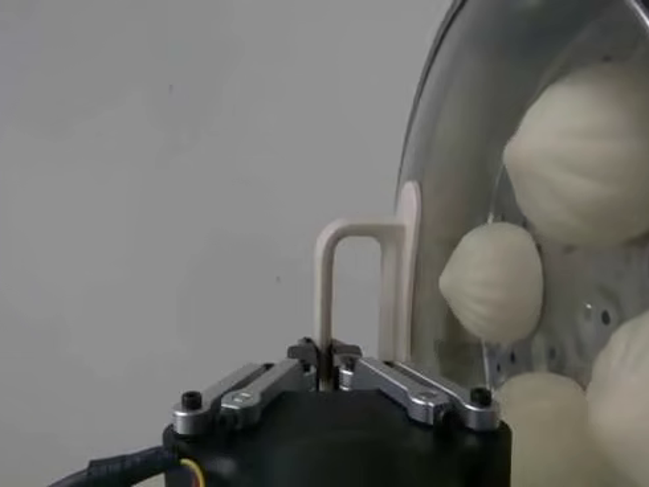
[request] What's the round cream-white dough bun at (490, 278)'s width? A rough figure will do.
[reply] about 6 cm
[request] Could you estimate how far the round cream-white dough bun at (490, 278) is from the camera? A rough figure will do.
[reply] about 26 cm
